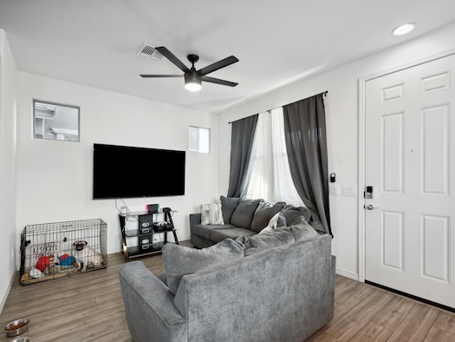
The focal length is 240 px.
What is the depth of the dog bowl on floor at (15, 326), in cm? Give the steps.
Edge pixels: (4, 330), (29, 321)
True size ≈ 22.5 cm
Apparent size = √((29 − 4)² + (330 − 321)²) = 27 px
Depth = focal length × true size / apparent size = 240 × 22.5 / 27 = 200.0 cm
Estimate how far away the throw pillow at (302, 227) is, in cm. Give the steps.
Edge pixels: (300, 217), (317, 236)
True size ≈ 20.8 cm
Apparent size = √((317 − 300)² + (236 − 217)²) = 25 px
Depth = focal length × true size / apparent size = 240 × 20.8 / 25 = 199.7 cm
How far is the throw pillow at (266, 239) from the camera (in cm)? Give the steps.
Edge pixels: (244, 246), (292, 232)
True size ≈ 35.3 cm
Apparent size = √((292 − 244)² + (246 − 232)²) = 50 px
Depth = focal length × true size / apparent size = 240 × 35.3 / 50 = 169.4 cm
